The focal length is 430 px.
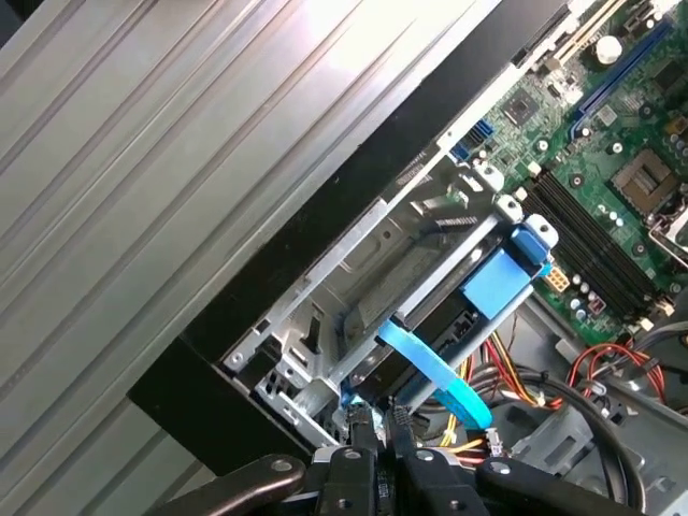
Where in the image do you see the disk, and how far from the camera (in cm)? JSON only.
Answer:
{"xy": [497, 278], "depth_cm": 19.0}

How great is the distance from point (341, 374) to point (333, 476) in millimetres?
96

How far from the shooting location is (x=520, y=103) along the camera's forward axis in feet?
1.050

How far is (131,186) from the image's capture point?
333 millimetres

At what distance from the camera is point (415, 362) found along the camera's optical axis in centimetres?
18.9

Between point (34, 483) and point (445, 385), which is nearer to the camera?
point (445, 385)

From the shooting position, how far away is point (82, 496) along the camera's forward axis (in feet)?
1.158

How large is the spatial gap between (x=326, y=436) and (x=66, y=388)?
0.900 ft

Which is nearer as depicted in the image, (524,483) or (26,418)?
(524,483)

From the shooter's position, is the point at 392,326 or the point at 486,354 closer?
the point at 392,326

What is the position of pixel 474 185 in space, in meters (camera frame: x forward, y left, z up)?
(0.202, -0.062, 0.037)

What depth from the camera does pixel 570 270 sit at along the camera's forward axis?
332 millimetres

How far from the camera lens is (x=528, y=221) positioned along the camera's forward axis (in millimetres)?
187

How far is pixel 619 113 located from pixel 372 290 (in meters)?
0.235

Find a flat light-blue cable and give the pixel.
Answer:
[435,371]

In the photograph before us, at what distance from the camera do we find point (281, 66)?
331 millimetres

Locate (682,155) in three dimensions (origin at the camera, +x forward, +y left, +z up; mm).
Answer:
(325, -261, 84)

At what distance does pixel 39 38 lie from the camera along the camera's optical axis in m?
0.318

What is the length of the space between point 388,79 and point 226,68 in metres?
0.127
